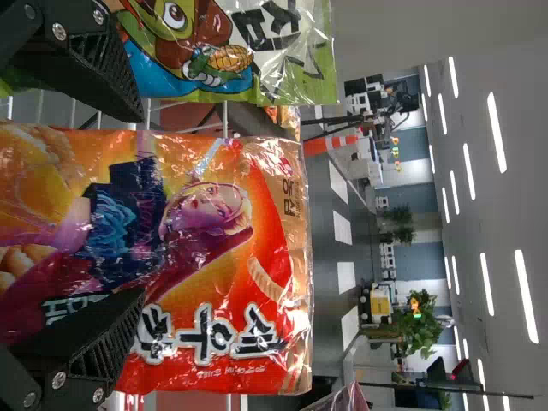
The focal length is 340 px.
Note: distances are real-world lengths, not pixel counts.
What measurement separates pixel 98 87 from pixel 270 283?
0.132m

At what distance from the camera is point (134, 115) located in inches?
6.18

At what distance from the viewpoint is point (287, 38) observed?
218 millimetres

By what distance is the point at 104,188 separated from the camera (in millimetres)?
180

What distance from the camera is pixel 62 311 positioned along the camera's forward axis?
0.551 ft

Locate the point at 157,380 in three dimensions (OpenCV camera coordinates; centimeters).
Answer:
(-6.2, 9.2, 17.3)

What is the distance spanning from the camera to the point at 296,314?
20.4 cm

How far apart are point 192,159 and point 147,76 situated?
0.057m

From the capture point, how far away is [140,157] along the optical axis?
190 mm

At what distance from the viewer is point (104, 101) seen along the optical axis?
14.4cm

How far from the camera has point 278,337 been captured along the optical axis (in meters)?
0.196

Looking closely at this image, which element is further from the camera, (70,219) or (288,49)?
(288,49)

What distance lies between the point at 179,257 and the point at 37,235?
69mm

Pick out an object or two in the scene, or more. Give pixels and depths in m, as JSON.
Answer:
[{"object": "orange Saewookkang", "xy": [218, 248], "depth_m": 0.193}]

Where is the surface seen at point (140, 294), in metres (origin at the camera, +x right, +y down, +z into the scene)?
(-0.061, 0.040, 0.149)

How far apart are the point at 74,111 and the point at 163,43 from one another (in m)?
0.103

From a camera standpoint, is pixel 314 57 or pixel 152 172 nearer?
pixel 152 172
